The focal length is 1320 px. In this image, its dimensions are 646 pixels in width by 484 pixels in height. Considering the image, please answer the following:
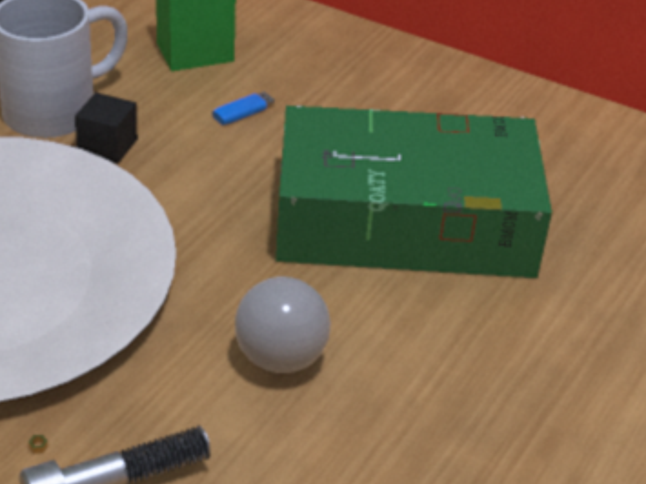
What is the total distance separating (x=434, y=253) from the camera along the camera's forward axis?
865 millimetres

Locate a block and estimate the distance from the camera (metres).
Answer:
(106, 126), 0.924 metres

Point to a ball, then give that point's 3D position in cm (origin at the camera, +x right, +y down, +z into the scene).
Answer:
(282, 324), at (-2.3, 4.7, 75.9)

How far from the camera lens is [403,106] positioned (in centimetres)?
102.0

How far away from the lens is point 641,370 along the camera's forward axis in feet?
2.693

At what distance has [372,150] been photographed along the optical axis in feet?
2.884

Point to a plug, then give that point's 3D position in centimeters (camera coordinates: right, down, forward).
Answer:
(242, 108), at (-6.0, -10.1, 99.2)

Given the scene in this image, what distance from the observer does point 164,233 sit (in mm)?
859

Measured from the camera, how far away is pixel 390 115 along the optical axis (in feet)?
2.988

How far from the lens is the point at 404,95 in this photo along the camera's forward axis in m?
1.032
